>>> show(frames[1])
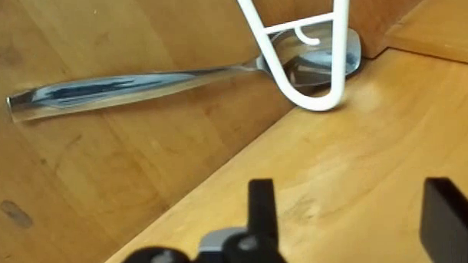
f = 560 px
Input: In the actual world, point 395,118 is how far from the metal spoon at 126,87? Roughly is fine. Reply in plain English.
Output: About 146 millimetres, straight-line.
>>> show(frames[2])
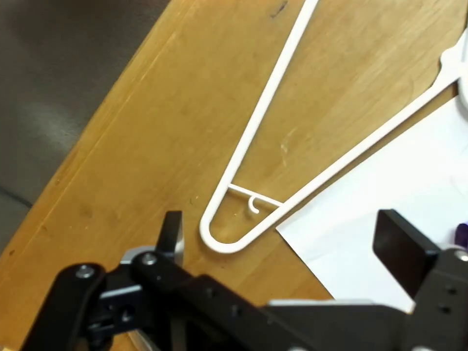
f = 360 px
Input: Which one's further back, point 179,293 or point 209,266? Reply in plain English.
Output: The farther one is point 209,266.
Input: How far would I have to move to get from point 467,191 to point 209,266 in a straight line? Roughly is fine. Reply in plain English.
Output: Just about 230 millimetres.
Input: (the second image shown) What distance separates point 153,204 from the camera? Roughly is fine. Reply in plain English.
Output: Maybe 292 millimetres.
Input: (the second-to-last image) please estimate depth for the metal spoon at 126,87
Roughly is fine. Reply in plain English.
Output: Roughly 302 millimetres from the viewpoint.
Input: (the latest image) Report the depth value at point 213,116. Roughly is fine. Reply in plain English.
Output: The camera is 274 millimetres from point 213,116.
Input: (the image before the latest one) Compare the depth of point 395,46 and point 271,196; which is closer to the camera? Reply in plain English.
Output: Point 271,196 is nearer.
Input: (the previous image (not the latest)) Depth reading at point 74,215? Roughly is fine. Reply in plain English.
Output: That's 315 millimetres.
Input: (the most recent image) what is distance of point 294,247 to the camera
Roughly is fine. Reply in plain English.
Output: 319 millimetres, roughly.
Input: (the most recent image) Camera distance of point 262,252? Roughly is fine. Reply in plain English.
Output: 318 millimetres, roughly.
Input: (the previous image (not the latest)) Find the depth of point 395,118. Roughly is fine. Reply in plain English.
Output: About 306 millimetres.
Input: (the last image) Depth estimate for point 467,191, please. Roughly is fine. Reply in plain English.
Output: That's 314 millimetres.
